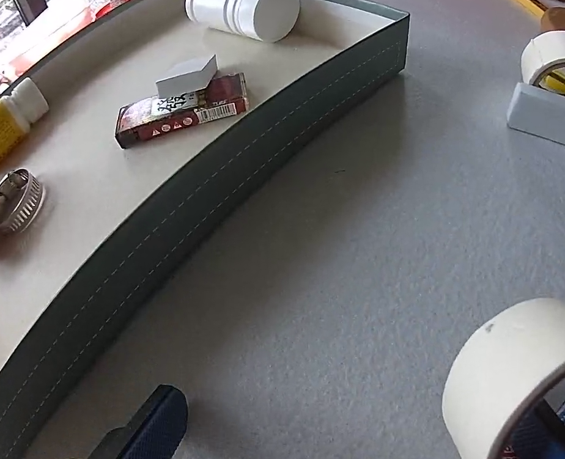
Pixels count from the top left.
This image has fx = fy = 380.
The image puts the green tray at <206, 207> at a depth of 13 cm.
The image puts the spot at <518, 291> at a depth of 11 cm.
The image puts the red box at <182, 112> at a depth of 17 cm.
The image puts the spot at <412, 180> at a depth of 15 cm.
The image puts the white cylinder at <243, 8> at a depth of 19 cm.
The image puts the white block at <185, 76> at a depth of 16 cm.
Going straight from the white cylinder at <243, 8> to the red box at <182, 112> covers 8 cm.
